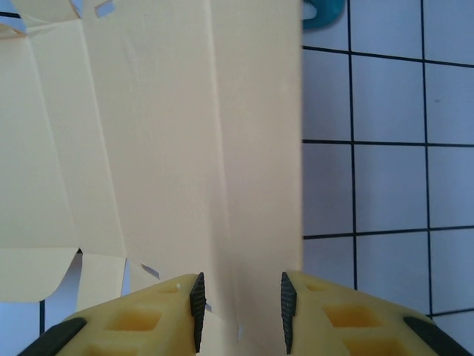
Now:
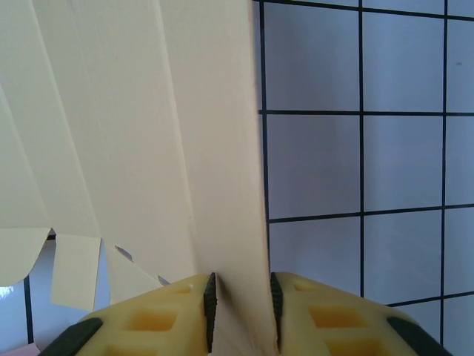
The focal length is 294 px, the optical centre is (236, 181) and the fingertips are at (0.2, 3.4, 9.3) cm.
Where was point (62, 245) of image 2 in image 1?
[88, 264]
